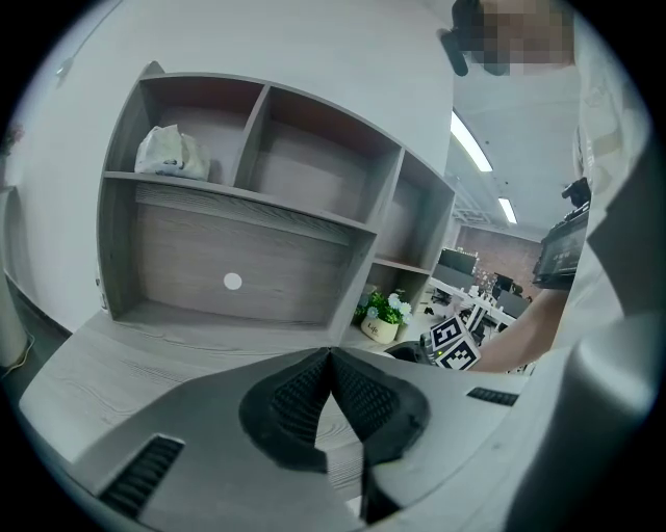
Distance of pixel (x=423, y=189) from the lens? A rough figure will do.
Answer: 19 in
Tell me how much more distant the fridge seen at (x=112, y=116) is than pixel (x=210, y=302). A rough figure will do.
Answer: I can't answer that: there isn't a fridge in the photo.
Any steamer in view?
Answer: no
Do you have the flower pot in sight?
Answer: yes
